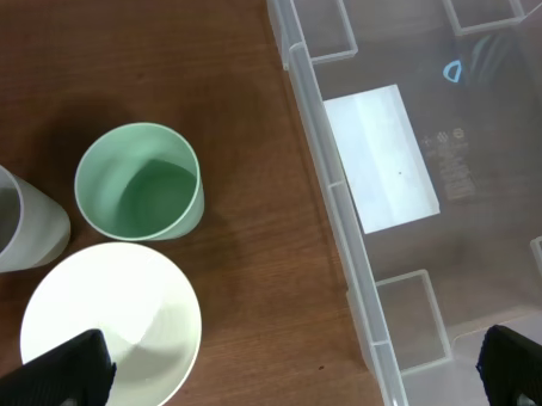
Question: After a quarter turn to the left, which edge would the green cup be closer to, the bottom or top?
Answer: bottom

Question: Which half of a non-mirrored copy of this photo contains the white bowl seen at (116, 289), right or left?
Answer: left

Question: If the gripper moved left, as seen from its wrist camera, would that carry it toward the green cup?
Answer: yes

